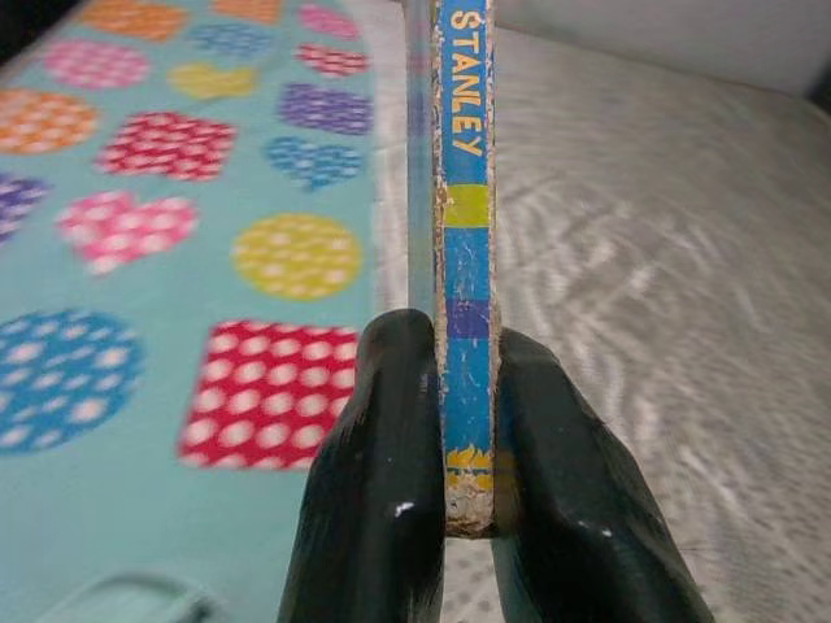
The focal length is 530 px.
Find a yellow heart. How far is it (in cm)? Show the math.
Location: (200, 81)
Edge pixels: (169, 80), (255, 80)
Size in pixels = 255 − 169 = 86 px
Real size ≈ 11.9 cm
Distance = focal length × real size / size in pixels = 530 × 11.9 / 86 = 73.3 cm
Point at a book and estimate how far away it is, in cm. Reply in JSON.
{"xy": [451, 191], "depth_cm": 8.2}
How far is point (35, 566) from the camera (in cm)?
31.4
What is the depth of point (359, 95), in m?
0.849
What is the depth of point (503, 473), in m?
0.069
